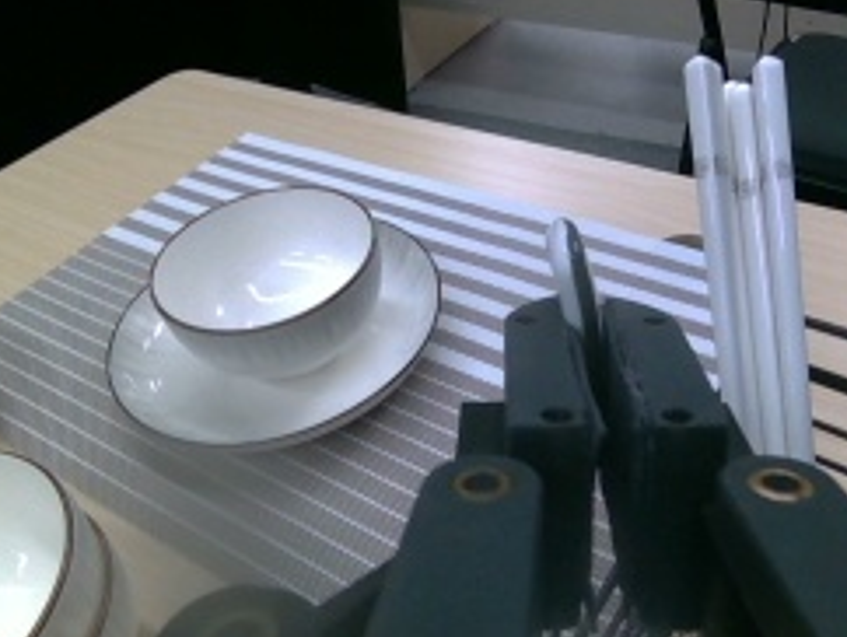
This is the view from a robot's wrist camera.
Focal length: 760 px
Is the pixel column number of the bowl at (x=264, y=288) higher than that of the image's centre column?
1. no 2. yes
=> 1. no
To centre the bowl at (x=264, y=288), which direction would be productive to pan, right or left?
1. left 2. right
=> 1. left
Would the centre of the photo get closer to the plate at (x=215, y=411) if the plate at (x=215, y=411) were nudged slightly leftward?
1. yes 2. no
=> 2. no
